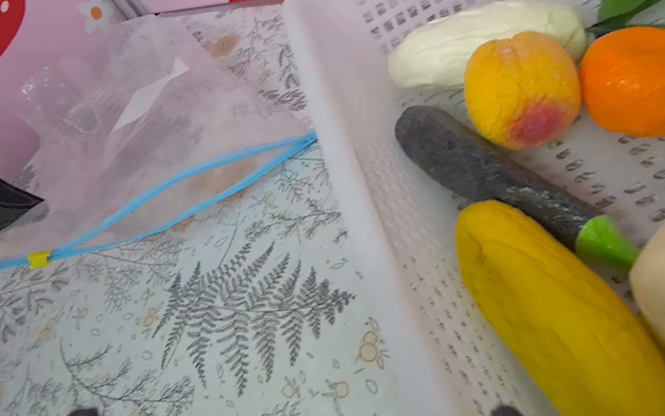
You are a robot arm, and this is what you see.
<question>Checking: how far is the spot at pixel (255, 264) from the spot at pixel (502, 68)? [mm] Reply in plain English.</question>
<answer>I'd say 211 millimetres.</answer>
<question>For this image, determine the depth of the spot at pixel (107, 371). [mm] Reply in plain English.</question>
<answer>The spot at pixel (107, 371) sits about 389 millimetres away.</answer>
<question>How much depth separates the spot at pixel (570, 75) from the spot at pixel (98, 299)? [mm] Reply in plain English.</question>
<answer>Estimated 149 millimetres.</answer>
